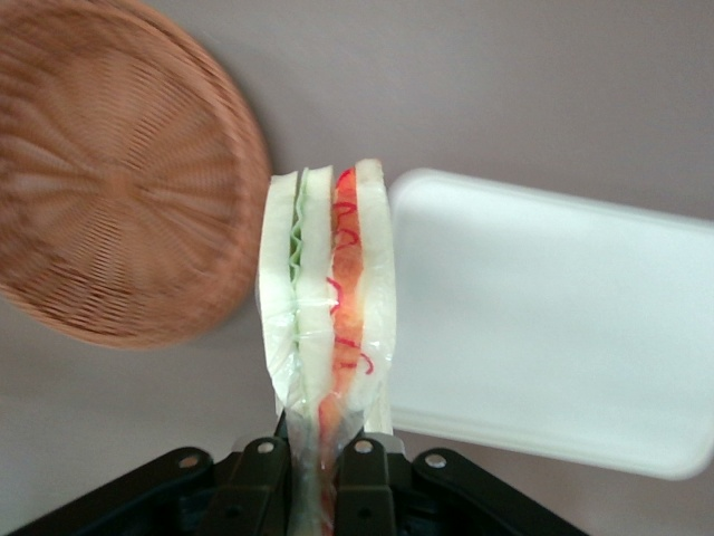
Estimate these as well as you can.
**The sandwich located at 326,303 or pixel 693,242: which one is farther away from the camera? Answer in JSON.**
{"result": "pixel 693,242"}

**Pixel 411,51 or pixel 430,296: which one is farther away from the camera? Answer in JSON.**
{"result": "pixel 430,296"}

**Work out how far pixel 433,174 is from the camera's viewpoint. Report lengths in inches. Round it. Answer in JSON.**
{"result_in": 15}

